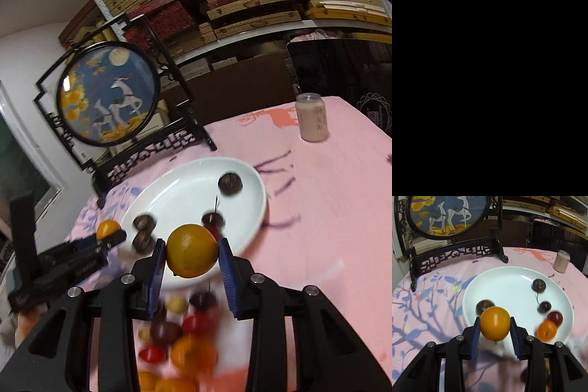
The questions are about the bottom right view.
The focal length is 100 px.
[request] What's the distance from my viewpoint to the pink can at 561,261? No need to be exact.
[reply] 32 cm
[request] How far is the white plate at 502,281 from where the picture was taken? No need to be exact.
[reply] 28 cm
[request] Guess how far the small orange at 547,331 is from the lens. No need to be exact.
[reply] 14 cm
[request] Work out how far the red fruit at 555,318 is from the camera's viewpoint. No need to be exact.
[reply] 16 cm
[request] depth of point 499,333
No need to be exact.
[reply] 10 cm
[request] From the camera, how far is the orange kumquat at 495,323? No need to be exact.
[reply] 10 cm
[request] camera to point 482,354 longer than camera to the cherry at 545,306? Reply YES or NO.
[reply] NO
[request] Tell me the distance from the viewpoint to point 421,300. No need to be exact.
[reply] 24 cm
